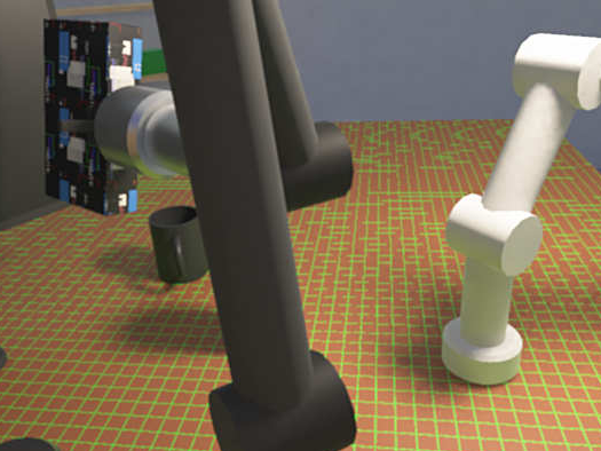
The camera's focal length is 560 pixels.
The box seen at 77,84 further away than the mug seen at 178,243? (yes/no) no
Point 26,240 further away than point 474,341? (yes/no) yes
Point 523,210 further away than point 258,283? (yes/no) yes
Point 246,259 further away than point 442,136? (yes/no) no
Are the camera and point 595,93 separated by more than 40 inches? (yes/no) no
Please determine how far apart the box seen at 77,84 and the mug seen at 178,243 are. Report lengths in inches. The box seen at 77,84 and the mug seen at 178,243 sit about 9.7 inches from each other.
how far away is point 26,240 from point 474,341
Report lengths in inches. Measured point to point, point 474,341 and point 26,240 are 27.7 inches apart.
